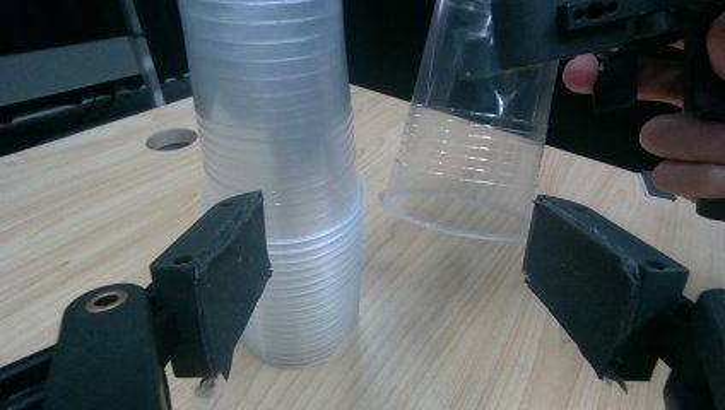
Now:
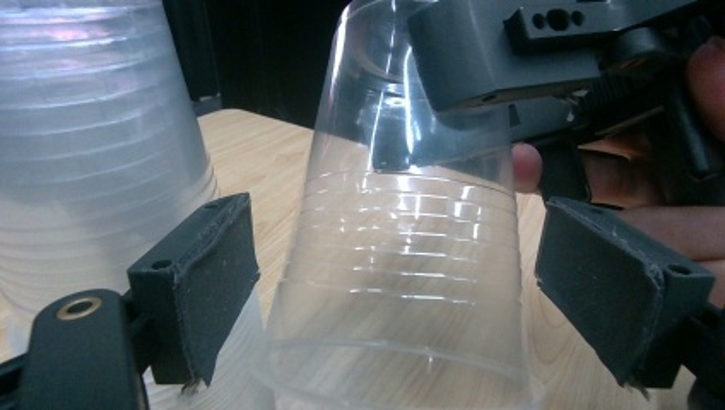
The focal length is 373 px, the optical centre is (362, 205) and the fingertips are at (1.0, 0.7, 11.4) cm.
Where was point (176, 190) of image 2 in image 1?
[330, 128]
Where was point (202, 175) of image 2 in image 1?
[346, 119]
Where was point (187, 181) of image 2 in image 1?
[337, 122]
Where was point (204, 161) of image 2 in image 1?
[349, 110]
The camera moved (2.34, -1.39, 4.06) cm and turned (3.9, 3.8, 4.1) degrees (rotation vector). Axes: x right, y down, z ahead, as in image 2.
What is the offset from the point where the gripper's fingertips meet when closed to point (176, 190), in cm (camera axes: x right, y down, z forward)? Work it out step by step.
In image 1: (330, 128)
Lens distortion: small
Without the rotation = (330, 128) rotated by (-3.9, -3.8, -4.1) degrees = (301, 157)
Disparity in x = 301 − 176 = 125 px
Pixels from centre = 301 − 362 = -61 px
Depth = (focal length × move right − pixels from centre × move ahead) ÷ disparity = (373 × 2.34 − (-61) × 4.06) ÷ 125 = (872.82 − (-247.66)) ÷ 125 = 1120.48 ÷ 125 = 9.0 cm
Right of the camera = (x − centre x) × depth ÷ focal length = (176 − 362) × 9.0 ÷ 373 = -4.5 cm
Down from the camera = (y − centre y) × depth ÷ focal length = (190 − 205) × 9.0 ÷ 373 = -0.4 cm
Offset = (right, down, depth) − fingertips = (-4.5, -0.4, 9.0) − (1.0, 0.7, 11.4) = (-5.5, -1.1, -2.4) cm
Between the fingers? no
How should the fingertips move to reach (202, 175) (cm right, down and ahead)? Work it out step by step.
In image 1: (346, 119)
Lens distortion: small
Without the rotation = (346, 119) rotated by (-3.9, -3.8, -4.1) degrees = (316, 147)
Disparity in x = 316 − 202 = 114 px
Pixels from centre = 316 − 362 = -46 px
Depth = (focal length × move right − pixels from centre × move ahead) ÷ disparity = (373 × 2.34 − (-46) × 4.06) ÷ 114 = (872.82 − (-186.76)) ÷ 114 = 1059.58 ÷ 114 = 9.3 cm
Right of the camera = (x − centre x) × depth ÷ focal length = (202 − 362) × 9.3 ÷ 373 = -4.0 cm
Down from the camera = (y − centre y) × depth ÷ focal length = (175 − 205) × 9.3 ÷ 373 = -0.7 cm
Offset = (right, down, depth) − fingertips = (-4.0, -0.7, 9.3) − (1.0, 0.7, 11.4) = (-5.0, -1.4, -2.1) cm
Between the fingers? no
